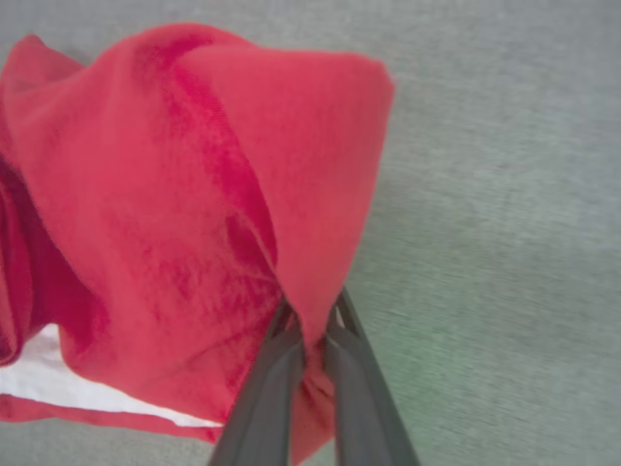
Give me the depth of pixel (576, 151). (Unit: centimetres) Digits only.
13.3
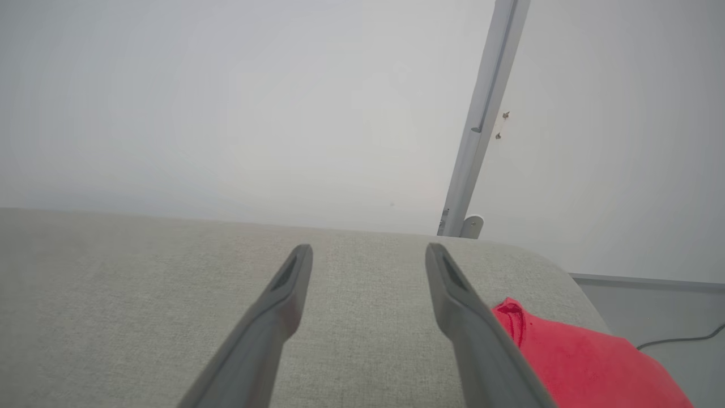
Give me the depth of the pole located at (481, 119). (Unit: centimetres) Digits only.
51.8
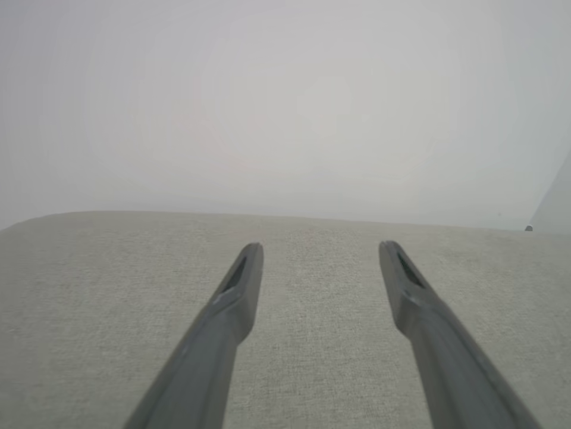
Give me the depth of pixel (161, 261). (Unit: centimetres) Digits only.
32.7
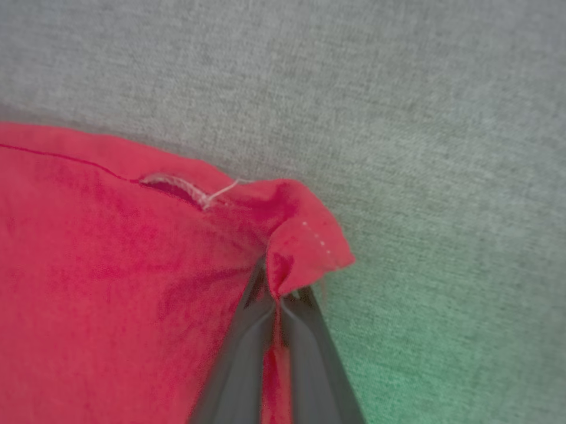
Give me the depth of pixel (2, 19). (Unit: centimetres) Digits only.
9.7
